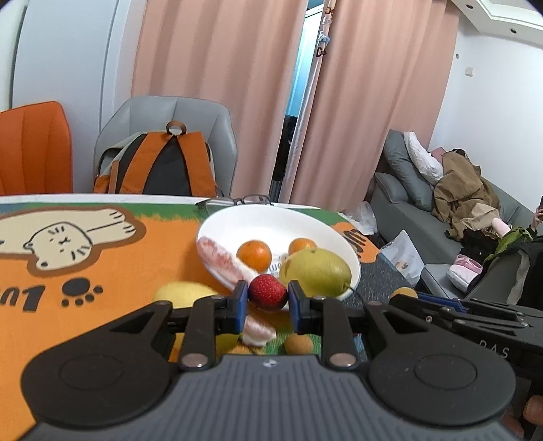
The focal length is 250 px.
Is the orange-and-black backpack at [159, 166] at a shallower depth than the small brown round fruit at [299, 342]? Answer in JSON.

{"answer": false}

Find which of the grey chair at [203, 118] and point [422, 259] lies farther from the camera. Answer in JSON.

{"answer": "point [422, 259]"}

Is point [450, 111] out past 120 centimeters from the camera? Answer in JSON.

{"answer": true}

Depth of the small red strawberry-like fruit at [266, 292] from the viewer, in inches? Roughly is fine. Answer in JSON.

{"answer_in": 5}

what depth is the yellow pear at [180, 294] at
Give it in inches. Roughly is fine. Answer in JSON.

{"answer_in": 7}

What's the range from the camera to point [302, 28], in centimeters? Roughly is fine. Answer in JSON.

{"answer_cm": 117}

